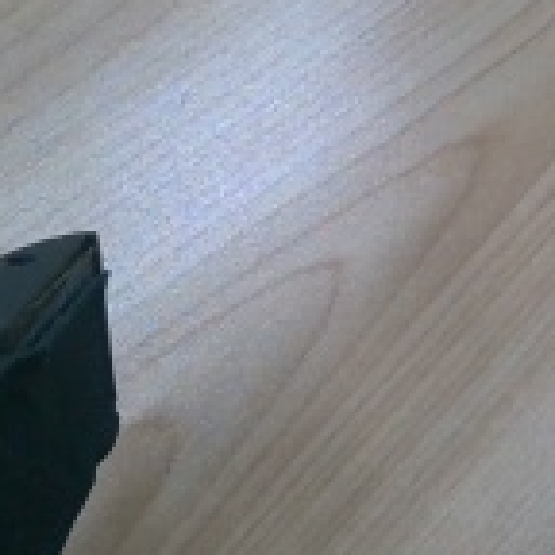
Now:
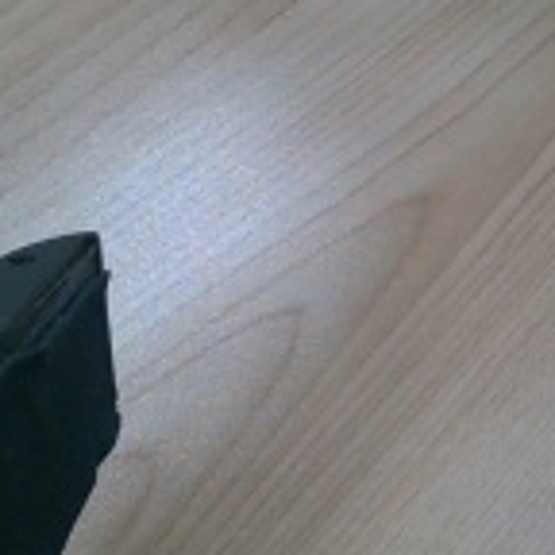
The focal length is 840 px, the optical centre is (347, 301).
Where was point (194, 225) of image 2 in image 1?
[223, 166]
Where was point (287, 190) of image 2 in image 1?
[327, 128]
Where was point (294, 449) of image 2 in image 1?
[332, 419]
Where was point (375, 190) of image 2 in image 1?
[427, 130]
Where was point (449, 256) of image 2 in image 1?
[508, 205]
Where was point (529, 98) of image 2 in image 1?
out of view
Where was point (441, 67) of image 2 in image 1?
out of view
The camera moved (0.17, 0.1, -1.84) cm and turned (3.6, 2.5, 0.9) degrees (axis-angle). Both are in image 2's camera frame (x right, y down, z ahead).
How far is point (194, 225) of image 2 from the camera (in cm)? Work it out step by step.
Match in image 1: (223, 166)
Lens distortion: small
Without the rotation = (223, 166) rotated by (-3.6, -2.5, -0.9) degrees = (185, 221)
Shift in x = 185 - 194 = -9 px, too small to triangulate
Estimated depth ≈ 16.8 cm
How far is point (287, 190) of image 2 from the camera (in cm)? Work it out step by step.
Match in image 1: (327, 128)
Lens distortion: small
Without the rotation = (327, 128) rotated by (-3.6, -2.5, -0.9) degrees = (288, 183)
Shift in y = 183 - 190 = -7 px, too small to triangulate
Estimated depth ≈ 17.6 cm
